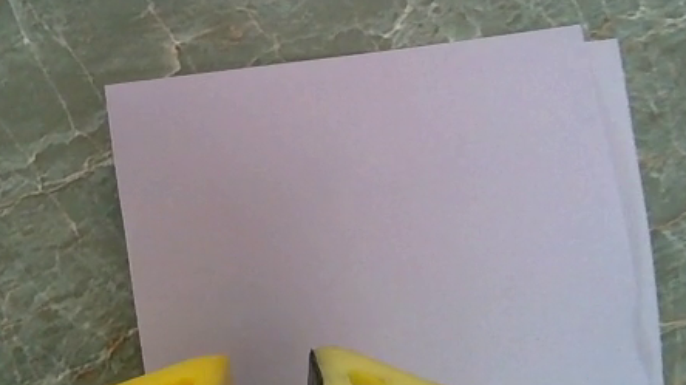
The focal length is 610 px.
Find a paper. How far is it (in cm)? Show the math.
Position in the image: (416, 209)
Edge pixels: (140, 337), (646, 273)
Size in pixels = sqrt((646 - 140)^2 + (337 - 273)^2) = 510 px
True size: about 10.0 cm
Depth = focal length * true size / size in pixels = 610 * 10.0 / 510 = 12.0 cm
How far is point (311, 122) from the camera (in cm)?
11.2
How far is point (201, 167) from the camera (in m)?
0.109
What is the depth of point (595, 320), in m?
0.119
